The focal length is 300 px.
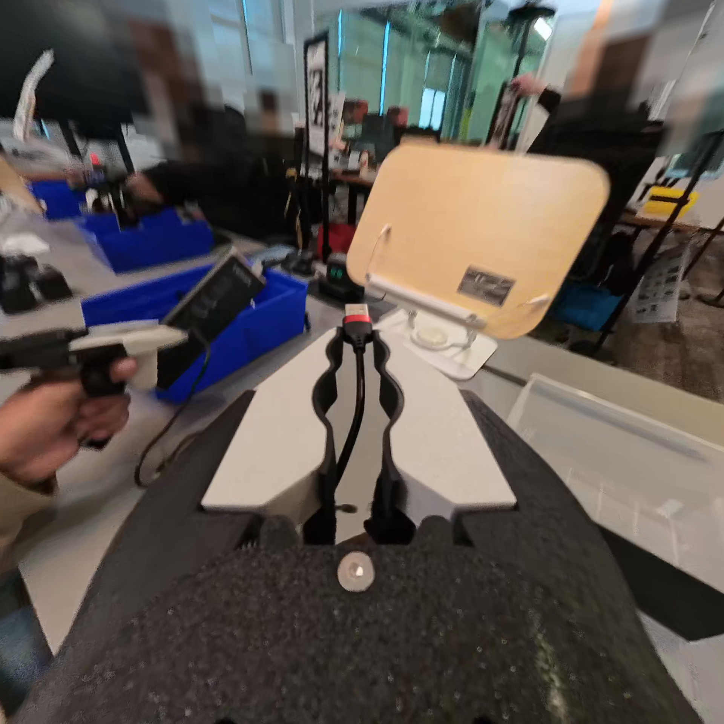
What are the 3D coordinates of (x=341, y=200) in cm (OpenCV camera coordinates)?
(-24.7, -190.1, 358.1)

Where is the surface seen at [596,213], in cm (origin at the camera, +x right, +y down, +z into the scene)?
(28.6, -18.1, 37.0)

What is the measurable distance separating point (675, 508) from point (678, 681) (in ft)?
0.548

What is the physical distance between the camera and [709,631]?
241mm

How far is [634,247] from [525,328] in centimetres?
200.9

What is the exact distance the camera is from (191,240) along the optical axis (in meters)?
0.917

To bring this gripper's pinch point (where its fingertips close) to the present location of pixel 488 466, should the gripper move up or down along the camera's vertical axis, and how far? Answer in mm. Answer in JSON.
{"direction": "down", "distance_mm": 40}

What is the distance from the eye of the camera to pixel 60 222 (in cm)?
118.8

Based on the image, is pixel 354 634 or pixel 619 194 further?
pixel 619 194

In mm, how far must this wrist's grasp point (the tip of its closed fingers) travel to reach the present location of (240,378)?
401

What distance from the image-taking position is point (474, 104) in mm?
4882

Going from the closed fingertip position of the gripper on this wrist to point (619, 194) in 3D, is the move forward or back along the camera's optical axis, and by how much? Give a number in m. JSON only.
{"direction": "forward", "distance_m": 1.214}

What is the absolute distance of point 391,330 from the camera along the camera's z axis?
0.635 metres

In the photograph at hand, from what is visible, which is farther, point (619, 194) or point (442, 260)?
point (619, 194)

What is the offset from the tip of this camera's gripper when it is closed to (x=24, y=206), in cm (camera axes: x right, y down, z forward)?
(-100.4, -44.8, 75.2)

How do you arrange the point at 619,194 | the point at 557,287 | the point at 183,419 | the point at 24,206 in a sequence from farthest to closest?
the point at 619,194
the point at 24,206
the point at 183,419
the point at 557,287

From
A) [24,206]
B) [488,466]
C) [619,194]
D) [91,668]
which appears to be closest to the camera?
[91,668]

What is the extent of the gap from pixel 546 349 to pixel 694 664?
1.532 feet

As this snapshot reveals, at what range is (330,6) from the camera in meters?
4.590

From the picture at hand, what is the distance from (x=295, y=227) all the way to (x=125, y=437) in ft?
4.249

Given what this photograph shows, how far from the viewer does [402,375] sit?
0.332 ft

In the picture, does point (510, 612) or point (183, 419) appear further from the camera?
point (183, 419)

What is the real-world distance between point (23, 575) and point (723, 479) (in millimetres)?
671

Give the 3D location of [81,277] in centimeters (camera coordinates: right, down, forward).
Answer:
(-73.3, -22.0, 79.4)

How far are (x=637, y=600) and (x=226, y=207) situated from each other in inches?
55.69

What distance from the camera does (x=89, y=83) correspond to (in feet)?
8.516

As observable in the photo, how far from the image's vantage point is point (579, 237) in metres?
0.380
